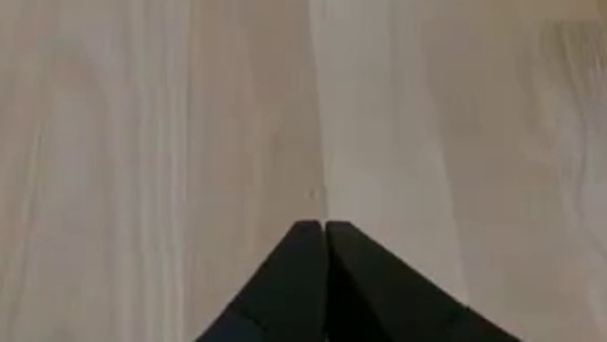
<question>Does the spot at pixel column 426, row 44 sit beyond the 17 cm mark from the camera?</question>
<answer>Yes.</answer>
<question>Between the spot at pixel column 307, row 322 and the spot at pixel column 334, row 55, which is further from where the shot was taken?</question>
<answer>The spot at pixel column 334, row 55.</answer>
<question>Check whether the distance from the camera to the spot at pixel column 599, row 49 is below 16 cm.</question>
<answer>No.</answer>
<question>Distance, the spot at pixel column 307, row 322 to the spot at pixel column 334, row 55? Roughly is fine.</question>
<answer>~19 cm.</answer>
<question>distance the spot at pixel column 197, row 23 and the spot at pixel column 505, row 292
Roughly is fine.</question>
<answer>~14 cm.</answer>
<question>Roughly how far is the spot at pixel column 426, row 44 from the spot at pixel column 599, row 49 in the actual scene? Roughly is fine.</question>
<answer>~9 cm.</answer>
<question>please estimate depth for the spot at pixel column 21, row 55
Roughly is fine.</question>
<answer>~22 cm.</answer>
